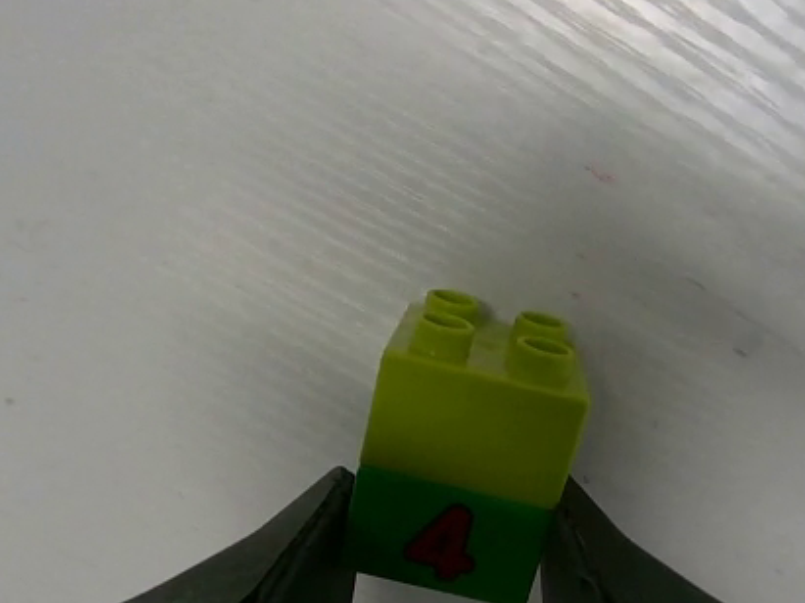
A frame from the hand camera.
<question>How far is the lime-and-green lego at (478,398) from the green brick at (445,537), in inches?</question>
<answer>around 1.0 in</answer>
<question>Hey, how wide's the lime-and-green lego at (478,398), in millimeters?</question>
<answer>around 32 mm</answer>
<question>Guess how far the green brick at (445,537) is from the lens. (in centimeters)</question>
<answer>around 12.3 cm</answer>
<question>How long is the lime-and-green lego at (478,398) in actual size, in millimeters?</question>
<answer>around 48 mm</answer>
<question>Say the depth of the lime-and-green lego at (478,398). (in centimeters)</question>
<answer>around 11.5 cm</answer>
